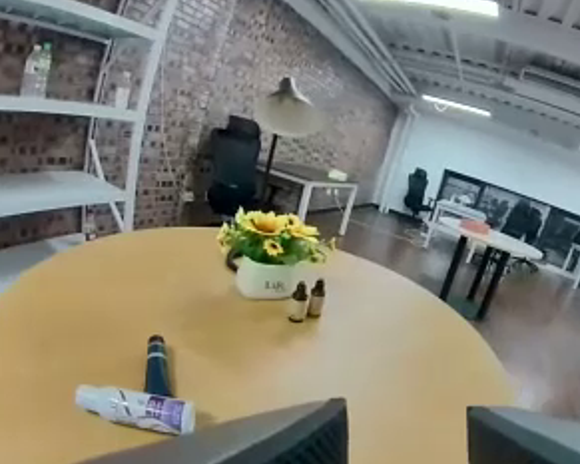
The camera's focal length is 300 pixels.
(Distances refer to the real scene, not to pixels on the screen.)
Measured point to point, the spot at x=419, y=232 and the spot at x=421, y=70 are two hundred eighty-two centimetres apart.
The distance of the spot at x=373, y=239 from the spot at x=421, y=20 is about two hundred ninety-three centimetres.
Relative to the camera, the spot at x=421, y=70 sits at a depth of four hundred twenty-two centimetres.
